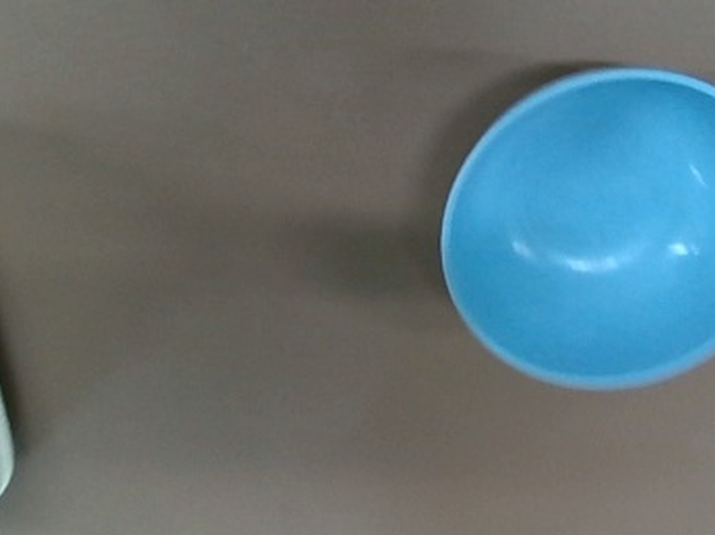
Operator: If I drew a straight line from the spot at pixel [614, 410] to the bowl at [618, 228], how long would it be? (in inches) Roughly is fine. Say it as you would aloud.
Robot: Four inches.
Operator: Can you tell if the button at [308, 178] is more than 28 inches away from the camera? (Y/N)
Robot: Not visible.
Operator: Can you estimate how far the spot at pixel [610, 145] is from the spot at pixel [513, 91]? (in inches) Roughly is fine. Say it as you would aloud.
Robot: Two inches.
